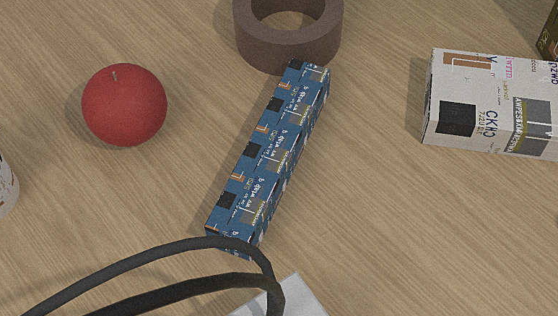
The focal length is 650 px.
Question: Please tell me whether the box near (270, 156) or the spot at pixel (483, 41) is farther from the camera.
a: the spot at pixel (483, 41)
b: the box near (270, 156)
Answer: a

Question: Tell me the distance from the viewpoint to the spot at pixel (369, 218).
a: 33.3 cm
b: 57.4 cm
Answer: b

Question: Please determine how far apart the spot at pixel (261, 205) and the box near (270, 156) are.
a: 2.5 cm
b: 4.9 cm
c: 9.8 cm
Answer: b

Question: Work out how far the spot at pixel (127, 207) is from the camera's viewpoint.
a: 58.3 cm
b: 29.8 cm
Answer: a

